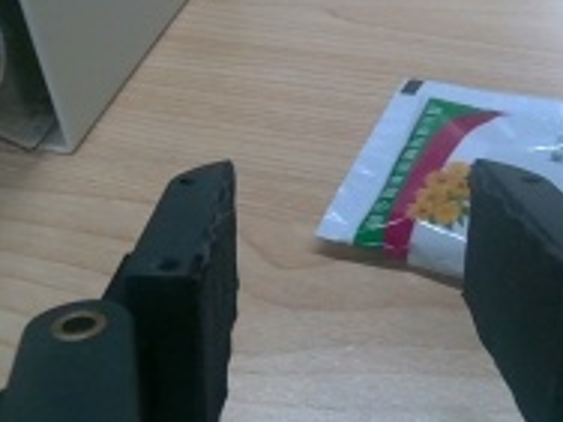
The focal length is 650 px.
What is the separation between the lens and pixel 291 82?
214 millimetres

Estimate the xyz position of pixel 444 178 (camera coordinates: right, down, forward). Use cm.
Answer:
(4.2, -0.9, 16.6)

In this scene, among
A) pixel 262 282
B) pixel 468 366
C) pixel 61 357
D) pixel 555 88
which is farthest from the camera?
pixel 555 88

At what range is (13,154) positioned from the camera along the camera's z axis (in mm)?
217

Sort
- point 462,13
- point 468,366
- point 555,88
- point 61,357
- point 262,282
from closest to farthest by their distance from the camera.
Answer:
point 61,357
point 468,366
point 262,282
point 555,88
point 462,13

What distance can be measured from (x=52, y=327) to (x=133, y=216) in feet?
0.404

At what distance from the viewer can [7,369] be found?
0.165 m

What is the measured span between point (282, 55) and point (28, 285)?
111mm

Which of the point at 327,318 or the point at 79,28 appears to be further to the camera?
the point at 79,28

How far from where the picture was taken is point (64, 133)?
20.6 cm

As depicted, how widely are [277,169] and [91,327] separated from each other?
12.6 cm

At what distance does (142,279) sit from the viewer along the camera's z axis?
7.2 cm

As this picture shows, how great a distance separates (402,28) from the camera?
0.222 metres

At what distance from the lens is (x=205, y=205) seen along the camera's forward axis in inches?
3.43

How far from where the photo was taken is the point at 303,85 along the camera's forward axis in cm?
21.3

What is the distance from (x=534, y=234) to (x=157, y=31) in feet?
0.636

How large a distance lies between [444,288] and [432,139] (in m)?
0.043

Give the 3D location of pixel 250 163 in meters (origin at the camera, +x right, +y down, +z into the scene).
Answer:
(-0.009, -0.015, 0.195)

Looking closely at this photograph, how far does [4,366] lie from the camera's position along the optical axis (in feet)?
0.545

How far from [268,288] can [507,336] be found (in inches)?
3.43

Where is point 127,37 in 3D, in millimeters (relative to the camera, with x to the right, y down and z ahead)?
(-53, -60, 224)

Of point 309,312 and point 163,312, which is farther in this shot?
point 309,312

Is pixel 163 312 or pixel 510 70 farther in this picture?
pixel 510 70
